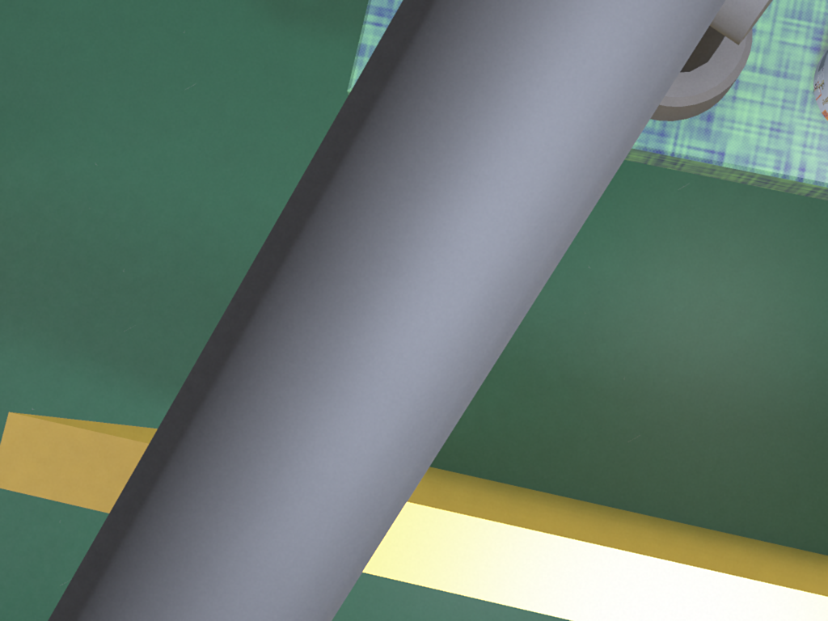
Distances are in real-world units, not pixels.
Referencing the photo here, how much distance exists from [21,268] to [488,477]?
0.603 m

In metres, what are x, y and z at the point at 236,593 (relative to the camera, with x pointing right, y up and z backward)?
(-0.031, -0.050, -0.208)

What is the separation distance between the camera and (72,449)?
312 millimetres

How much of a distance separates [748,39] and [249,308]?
0.496m

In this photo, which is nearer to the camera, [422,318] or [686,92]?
[422,318]

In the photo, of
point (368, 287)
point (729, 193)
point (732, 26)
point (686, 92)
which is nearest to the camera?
point (368, 287)

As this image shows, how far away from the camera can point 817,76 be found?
0.648 meters

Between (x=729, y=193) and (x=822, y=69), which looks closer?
(x=822, y=69)

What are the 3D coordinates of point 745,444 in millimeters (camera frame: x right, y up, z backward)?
(375, -151, -1325)

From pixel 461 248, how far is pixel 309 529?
0.057m

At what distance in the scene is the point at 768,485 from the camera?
1.318 meters

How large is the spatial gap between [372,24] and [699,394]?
0.787 metres

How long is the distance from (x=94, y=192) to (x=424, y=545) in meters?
1.177

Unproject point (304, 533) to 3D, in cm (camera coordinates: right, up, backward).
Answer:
(-1.9, -3.9, -20.7)

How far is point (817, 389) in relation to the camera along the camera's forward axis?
132.9cm

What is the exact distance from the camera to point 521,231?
0.196 m

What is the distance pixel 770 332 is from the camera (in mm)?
1340

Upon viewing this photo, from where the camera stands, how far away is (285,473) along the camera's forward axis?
0.663 feet

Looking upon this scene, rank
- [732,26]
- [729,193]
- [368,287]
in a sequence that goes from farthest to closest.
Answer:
[729,193] → [732,26] → [368,287]

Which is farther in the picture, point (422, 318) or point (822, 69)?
point (822, 69)

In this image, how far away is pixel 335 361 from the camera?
0.198 m

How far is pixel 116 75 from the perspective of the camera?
1.416 meters

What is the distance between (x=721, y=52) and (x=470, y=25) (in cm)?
47.8
